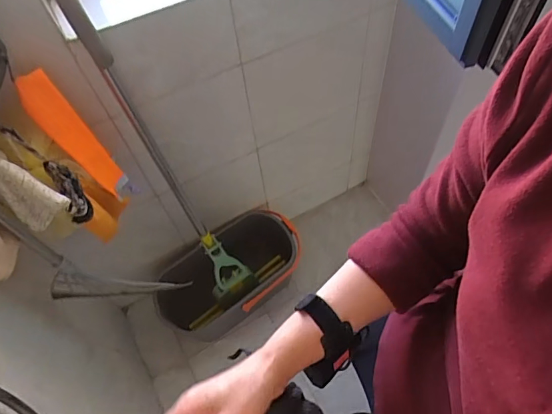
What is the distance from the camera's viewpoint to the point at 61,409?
738 mm

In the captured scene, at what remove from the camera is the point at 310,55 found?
1.00 meters

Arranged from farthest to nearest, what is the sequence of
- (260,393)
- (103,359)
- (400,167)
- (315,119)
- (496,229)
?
1. (400,167)
2. (315,119)
3. (103,359)
4. (260,393)
5. (496,229)

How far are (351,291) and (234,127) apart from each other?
718mm

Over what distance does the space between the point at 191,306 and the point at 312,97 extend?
0.68 meters

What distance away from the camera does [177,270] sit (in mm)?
1246

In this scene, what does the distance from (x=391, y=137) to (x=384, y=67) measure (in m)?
0.36

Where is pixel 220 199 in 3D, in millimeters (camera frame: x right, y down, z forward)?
(-161, -23, 1246)

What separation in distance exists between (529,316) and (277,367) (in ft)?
0.75

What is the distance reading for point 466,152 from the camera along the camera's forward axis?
32.1cm

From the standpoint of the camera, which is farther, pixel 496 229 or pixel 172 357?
pixel 172 357

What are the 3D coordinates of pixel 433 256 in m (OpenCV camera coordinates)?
(0.154, 0.048, 0.403)

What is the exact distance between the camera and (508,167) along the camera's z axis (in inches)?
9.88

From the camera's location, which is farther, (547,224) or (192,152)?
(192,152)

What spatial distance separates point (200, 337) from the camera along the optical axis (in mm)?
1244

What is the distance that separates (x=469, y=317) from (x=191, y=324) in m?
1.04

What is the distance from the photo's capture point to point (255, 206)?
1360 millimetres

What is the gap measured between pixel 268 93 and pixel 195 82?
199 millimetres

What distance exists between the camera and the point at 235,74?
3.071 feet

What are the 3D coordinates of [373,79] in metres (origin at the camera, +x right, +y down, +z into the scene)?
(0.271, -0.354, 1.162)

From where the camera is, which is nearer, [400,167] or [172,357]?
[172,357]

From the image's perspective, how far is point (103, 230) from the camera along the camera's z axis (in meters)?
0.84

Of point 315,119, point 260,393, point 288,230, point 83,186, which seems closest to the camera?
point 260,393
